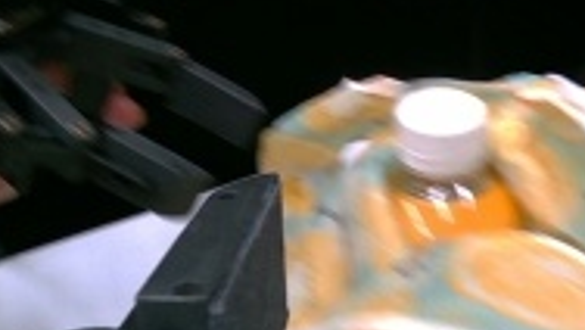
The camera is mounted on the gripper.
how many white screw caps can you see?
There's one white cap.
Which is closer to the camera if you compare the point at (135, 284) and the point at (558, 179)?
The point at (558, 179) is closer.
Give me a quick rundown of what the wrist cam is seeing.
A bottle with a white cap and orange contents sits at the right, surrounded by crumpled orange and teal patterned material. Black gripper parts come in from the left and bottom, with a pale surface below them. The background is dark and the image is a bit blurry.
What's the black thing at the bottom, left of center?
a gripper finger
